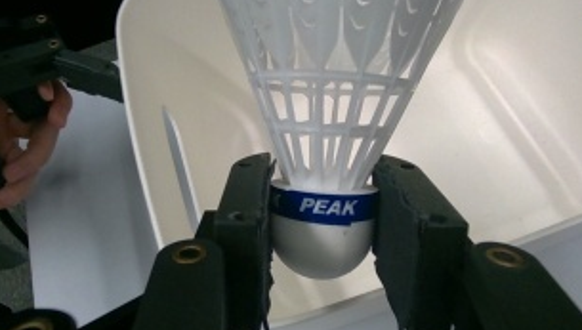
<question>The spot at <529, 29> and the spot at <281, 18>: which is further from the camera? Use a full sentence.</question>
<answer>Comparing the spot at <281, 18> and the spot at <529, 29>, the more distant object is the spot at <529, 29>.</answer>
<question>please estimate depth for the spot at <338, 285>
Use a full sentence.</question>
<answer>The camera is separated from the spot at <338, 285> by 272 millimetres.</answer>
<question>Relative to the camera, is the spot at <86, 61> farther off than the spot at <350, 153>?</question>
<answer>Yes.</answer>
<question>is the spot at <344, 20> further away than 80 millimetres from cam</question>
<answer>No.</answer>
